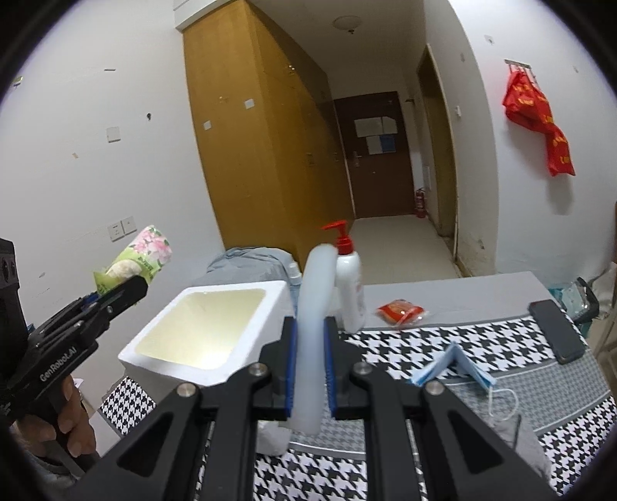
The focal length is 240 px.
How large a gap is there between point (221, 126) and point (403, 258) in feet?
6.682

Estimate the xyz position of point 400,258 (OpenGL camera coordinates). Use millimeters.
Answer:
(937, 36, -2292)

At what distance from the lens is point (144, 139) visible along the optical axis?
1.009 m

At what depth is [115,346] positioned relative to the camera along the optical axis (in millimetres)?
843

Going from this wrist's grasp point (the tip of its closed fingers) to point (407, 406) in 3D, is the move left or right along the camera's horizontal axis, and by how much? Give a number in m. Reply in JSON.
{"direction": "right", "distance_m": 0.031}

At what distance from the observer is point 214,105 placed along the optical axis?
126.7cm

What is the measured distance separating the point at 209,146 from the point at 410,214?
3.231 metres

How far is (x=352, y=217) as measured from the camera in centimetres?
367.8

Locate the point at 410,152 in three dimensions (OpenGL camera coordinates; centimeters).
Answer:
(158.9, 171.8, -318.0)

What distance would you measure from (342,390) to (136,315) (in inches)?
52.77

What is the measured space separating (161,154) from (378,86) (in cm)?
334.4

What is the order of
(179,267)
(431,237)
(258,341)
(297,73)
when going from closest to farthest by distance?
(258,341), (179,267), (297,73), (431,237)

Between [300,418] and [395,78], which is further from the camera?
[395,78]

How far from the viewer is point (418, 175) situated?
10.810 feet

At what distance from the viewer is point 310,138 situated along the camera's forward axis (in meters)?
2.004

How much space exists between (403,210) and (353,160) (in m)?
1.145

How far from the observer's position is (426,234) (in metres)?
2.728

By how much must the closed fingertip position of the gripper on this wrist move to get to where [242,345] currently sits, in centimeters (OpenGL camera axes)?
(-6.2, -4.0, -7.2)

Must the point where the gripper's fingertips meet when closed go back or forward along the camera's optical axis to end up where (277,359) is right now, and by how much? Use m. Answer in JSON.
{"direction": "back", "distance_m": 0.043}

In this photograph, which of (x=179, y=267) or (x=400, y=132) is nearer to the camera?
(x=179, y=267)

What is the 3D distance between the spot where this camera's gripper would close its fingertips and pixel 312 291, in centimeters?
2.1

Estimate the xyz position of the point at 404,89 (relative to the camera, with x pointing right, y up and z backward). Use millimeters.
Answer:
(1479, 2685, -2723)

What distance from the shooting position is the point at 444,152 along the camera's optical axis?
6.924 feet

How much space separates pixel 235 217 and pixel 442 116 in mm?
2376

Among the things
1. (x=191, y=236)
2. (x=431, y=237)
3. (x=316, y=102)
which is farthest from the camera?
(x=431, y=237)

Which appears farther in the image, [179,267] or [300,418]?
[179,267]

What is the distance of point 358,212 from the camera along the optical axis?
12.733ft
